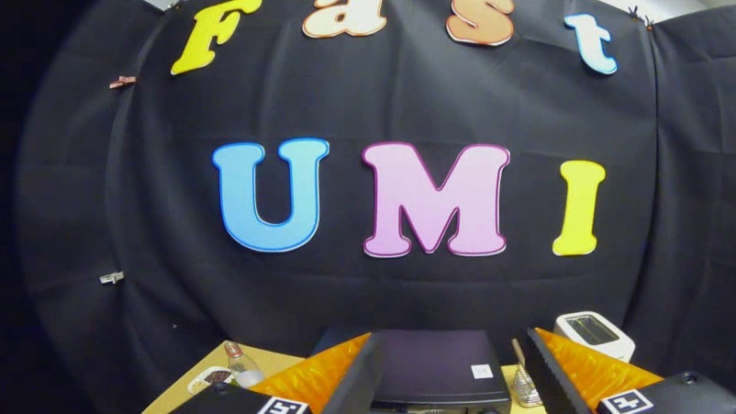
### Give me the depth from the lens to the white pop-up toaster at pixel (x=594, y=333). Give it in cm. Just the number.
42.7

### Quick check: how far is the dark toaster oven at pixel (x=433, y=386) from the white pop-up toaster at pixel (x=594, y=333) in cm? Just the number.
38.3

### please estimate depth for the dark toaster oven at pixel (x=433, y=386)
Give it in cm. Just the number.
34.8

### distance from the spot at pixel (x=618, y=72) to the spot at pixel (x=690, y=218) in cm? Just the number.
59.0

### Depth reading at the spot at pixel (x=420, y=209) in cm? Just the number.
68.8

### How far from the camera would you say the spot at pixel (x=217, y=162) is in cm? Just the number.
73.4

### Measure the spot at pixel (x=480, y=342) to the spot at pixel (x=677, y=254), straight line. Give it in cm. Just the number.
75.1

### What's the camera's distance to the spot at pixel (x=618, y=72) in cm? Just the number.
57.2

